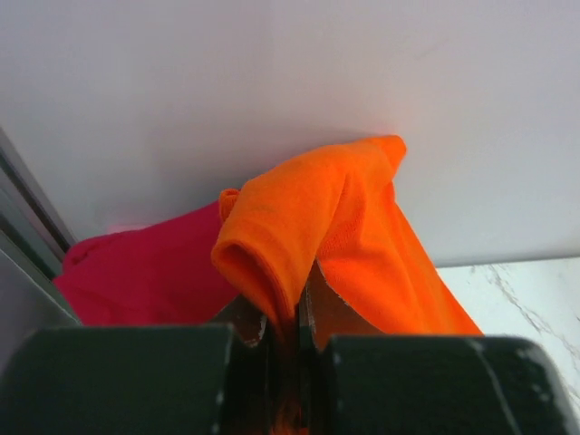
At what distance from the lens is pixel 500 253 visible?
0.506 metres

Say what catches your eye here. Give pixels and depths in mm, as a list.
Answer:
- crimson t-shirt (145,272): 212 mm
- orange-red t-shirt (353,227): 180 mm

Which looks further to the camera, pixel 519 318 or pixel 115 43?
pixel 519 318

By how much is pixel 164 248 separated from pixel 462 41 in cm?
21.4

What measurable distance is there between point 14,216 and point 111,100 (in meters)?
0.113

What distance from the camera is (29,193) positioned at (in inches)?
9.19

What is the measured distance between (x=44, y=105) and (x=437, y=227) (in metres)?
0.371

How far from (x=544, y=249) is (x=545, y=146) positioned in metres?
0.296

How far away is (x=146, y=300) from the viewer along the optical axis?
0.203 metres

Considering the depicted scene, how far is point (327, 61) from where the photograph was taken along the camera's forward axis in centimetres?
19.5

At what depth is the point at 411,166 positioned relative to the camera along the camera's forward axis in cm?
29.3

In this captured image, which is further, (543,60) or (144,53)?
(543,60)

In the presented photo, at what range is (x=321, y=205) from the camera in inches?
4.76

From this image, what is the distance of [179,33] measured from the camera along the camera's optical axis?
168 mm

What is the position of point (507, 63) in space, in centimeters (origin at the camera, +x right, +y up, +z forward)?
(13.1, 9.6, 21.7)

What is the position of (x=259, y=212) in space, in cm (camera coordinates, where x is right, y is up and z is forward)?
(-1.0, 0.2, 10.2)

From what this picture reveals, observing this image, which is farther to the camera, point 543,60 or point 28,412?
point 543,60

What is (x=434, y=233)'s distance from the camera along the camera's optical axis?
413mm
